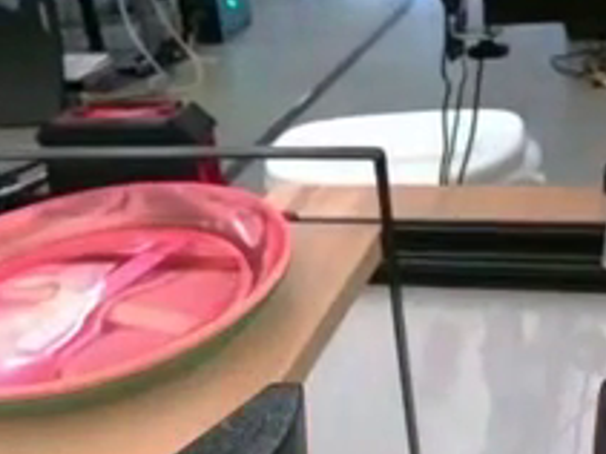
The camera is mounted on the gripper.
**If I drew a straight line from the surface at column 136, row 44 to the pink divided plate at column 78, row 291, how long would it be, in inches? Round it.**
151 inches

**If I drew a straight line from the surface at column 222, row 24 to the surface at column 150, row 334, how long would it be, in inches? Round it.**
171 inches

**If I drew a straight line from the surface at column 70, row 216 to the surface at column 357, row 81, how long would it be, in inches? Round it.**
127 inches

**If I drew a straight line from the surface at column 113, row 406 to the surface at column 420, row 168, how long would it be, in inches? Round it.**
42 inches

